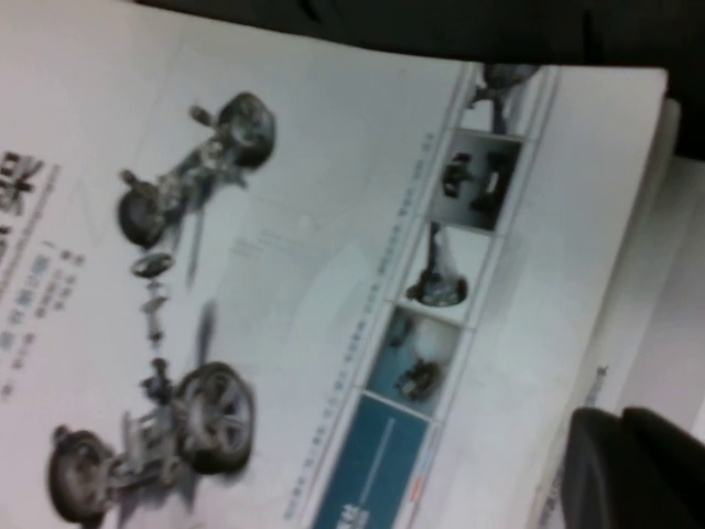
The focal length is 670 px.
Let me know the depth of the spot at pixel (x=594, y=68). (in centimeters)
18.5 centimeters
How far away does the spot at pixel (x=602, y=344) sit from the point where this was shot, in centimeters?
19.0 centimeters
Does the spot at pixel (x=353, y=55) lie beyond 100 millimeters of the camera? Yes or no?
yes
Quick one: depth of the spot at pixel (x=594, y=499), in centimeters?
10.2 centimeters
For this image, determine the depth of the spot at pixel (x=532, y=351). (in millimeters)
193 millimeters
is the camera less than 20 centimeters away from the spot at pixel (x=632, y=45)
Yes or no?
yes
